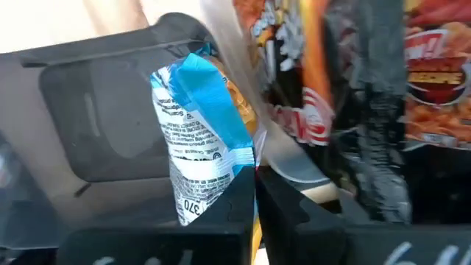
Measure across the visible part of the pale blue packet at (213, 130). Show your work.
True size ≈ 4.0 cm
Opposite edges: (165, 141), (246, 123)
Size in the image = sqrt((246 - 165)^2 + (141 - 123)^2) = 83 px
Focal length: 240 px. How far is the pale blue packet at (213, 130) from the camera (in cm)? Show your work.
Distance from the camera = focal length * true size / size in the image = 240 * 4.0 / 83 = 11.6 cm
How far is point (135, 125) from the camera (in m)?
0.218
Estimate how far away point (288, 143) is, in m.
0.208
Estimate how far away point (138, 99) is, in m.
0.210
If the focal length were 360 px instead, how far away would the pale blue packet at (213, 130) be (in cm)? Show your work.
Distance from the camera = focal length * true size / size in the image = 360 * 4.0 / 83 = 17.3 cm
